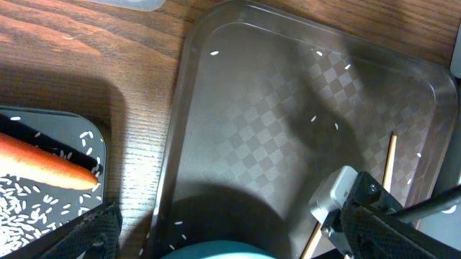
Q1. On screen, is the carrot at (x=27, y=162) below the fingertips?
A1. No.

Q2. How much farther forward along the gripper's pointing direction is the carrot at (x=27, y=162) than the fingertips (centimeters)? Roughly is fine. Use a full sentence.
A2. Moving straight along its axis, the tool tip reaches the level of the carrot at (x=27, y=162) after 7 centimeters.

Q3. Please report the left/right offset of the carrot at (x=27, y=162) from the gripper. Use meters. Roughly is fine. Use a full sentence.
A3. I need to move sideways to line up with the carrot at (x=27, y=162), and the move is 0.15 meters left.

